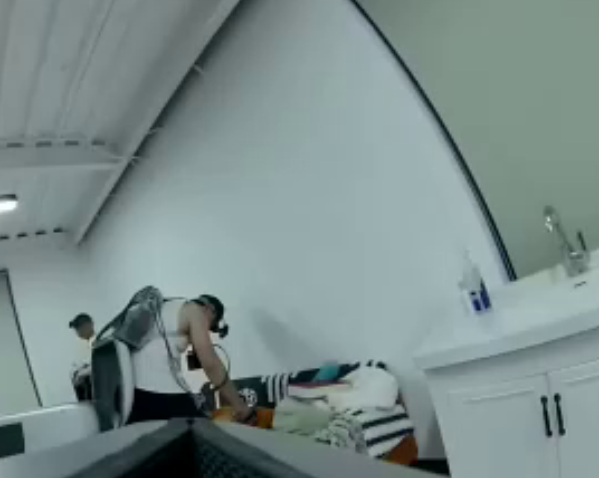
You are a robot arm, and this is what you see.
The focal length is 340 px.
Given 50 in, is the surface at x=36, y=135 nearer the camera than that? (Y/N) N
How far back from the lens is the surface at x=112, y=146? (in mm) approximately 1962 mm
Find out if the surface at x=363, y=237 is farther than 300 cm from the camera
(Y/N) N
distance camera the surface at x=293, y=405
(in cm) approximately 127.3 cm
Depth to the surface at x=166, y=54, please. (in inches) approximately 62.2 in
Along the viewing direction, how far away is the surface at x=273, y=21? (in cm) approximately 134.9 cm
